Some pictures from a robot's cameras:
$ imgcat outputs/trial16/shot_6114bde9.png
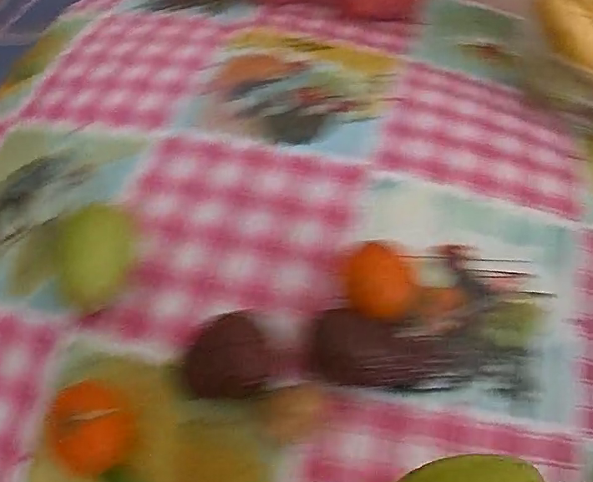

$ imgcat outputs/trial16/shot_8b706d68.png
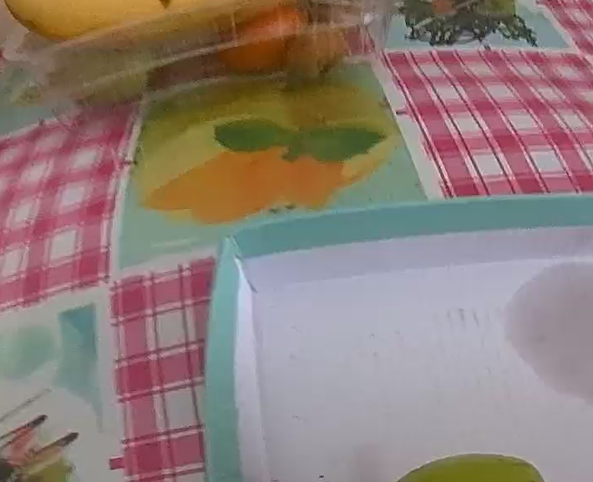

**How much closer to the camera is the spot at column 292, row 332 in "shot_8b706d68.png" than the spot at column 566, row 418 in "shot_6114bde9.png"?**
4.2 centimetres.

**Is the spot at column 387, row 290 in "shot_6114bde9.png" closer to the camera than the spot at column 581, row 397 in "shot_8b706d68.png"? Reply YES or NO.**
NO.

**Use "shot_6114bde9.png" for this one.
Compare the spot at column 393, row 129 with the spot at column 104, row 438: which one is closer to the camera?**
The spot at column 104, row 438.

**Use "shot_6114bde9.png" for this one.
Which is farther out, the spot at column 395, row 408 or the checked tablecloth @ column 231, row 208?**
The checked tablecloth @ column 231, row 208.

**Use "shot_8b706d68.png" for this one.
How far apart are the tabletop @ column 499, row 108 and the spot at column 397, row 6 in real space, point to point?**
11.7 centimetres.

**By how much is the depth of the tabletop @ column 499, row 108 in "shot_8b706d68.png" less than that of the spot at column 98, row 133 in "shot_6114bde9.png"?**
8.2 centimetres.

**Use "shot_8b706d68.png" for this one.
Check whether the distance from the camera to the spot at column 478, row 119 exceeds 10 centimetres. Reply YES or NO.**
YES.

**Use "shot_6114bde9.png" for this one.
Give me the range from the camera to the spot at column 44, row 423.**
19.8 centimetres.

